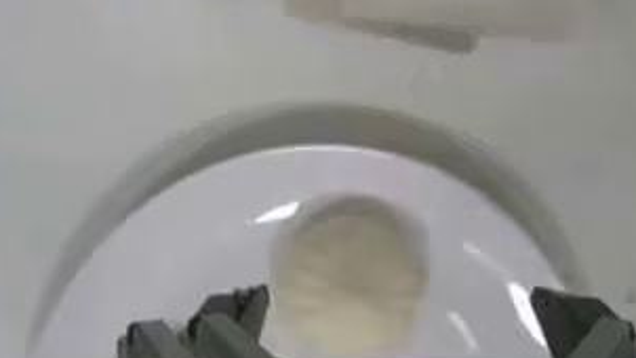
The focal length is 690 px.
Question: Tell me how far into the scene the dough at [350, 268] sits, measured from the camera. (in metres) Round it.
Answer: Around 0.39 metres.

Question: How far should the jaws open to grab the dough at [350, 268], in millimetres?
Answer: Around 85 millimetres.

